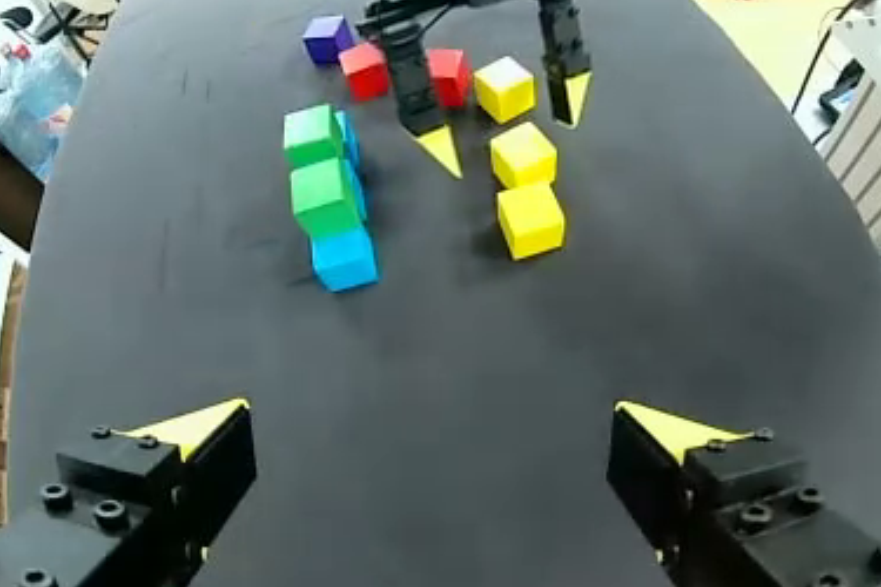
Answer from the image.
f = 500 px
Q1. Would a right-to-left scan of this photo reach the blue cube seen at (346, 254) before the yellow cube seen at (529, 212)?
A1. No

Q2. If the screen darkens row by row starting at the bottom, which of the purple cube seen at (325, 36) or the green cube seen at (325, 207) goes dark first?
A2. The green cube

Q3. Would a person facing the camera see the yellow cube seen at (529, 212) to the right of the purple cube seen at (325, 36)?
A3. No

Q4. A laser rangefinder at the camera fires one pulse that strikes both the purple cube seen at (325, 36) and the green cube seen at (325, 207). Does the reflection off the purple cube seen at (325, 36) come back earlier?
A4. No

